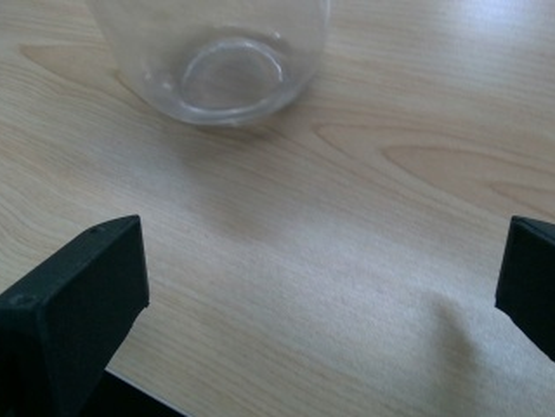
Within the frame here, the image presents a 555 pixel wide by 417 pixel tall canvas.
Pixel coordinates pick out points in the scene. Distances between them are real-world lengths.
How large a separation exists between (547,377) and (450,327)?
0.088 ft

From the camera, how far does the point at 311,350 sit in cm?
10.8

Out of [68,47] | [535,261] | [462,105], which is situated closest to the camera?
[535,261]

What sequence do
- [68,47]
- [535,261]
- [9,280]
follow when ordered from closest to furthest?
[535,261], [9,280], [68,47]

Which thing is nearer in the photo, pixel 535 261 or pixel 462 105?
pixel 535 261

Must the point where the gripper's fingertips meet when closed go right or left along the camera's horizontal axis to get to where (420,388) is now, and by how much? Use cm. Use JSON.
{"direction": "right", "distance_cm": 2.7}

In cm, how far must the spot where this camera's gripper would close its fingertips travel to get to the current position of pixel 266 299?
2.7

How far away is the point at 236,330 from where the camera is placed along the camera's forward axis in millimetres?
112

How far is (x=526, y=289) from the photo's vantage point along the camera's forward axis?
7.9cm

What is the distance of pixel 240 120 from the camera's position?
150 millimetres

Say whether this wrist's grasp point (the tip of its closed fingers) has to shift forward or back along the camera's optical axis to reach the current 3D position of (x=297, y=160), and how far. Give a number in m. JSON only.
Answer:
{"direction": "forward", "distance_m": 0.031}

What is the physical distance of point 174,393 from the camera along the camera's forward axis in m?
0.105

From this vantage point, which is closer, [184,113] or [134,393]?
[134,393]

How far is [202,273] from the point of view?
12.3cm

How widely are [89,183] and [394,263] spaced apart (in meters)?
0.115

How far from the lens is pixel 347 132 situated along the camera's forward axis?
0.485 feet

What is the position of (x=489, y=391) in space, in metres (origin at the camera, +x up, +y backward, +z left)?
(-0.049, -0.099, -0.057)

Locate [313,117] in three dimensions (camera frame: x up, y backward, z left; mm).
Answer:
(37, -153, -15)

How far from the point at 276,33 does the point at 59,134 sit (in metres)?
0.106

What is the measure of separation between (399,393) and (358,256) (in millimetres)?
41

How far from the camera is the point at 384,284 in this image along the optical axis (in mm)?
116

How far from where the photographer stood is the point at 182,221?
0.437ft

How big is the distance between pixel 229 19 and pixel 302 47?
39 mm

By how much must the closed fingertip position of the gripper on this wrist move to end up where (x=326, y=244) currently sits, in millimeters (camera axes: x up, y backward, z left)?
(-5, -12, -5)

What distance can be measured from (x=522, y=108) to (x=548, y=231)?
0.095 metres

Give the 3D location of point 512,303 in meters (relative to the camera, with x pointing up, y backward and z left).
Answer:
(-0.021, -0.083, -0.053)
